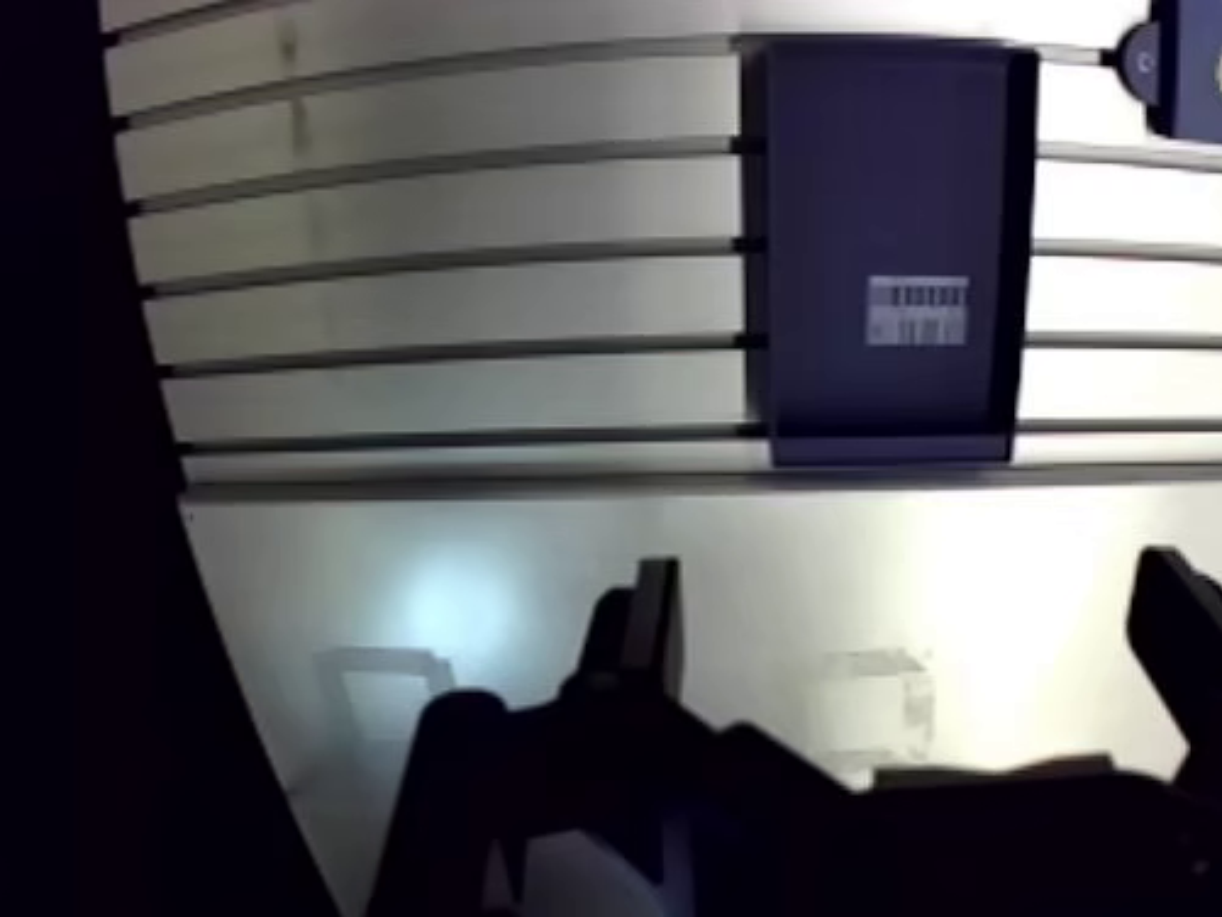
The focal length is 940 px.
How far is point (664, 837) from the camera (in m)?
0.11
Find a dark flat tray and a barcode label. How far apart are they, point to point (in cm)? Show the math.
Dark flat tray: at (840, 193), depth ≈ 43.4 cm
Barcode label: at (918, 308), depth ≈ 45.9 cm
Difference in the image plane ≈ 6.6 cm
Depth difference = 45.9 - 43.4 = 2.5 cm
Distance = √(difference in the image plane² + depth difference²) = √(6.6² + 2.5²) = 7.1 cm
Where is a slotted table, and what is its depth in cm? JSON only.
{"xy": [450, 293], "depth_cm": 46.1}
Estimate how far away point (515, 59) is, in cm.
41.5
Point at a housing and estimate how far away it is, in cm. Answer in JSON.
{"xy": [1215, 76], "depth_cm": 38.6}
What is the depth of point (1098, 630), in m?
0.54
